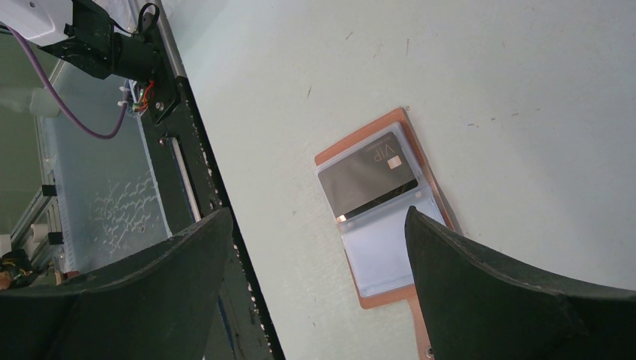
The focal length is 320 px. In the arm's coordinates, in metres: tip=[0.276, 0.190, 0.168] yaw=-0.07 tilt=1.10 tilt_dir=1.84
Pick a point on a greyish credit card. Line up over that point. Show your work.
Greyish credit card: at (370, 178)
Spot straight below the gripper: (418, 215)
Offset right in the image ≈ -0.038 m
Offset up in the image ≈ 0.033 m
Image right, in the arm's axes = (cos(yaw), sin(yaw)) = (cos(-0.07), sin(-0.07)) = (0.998, -0.070)
Image up, in the arm's axes = (-sin(yaw), cos(yaw)) = (0.070, 0.998)
Move = offset right * image right + offset up * image up = -0.038 * (0.998, -0.070) + 0.033 * (0.070, 0.998) = (-0.036, 0.036) m
Goal = tip + move = (0.276, 0.190) + (-0.036, 0.036) = (0.240, 0.226) m
Length of the move = sqrt((-0.036)^2 + 0.036^2) = 0.051 m
Lined up before moving (within 0.02 m)? 0.051 >= 0.02, so no
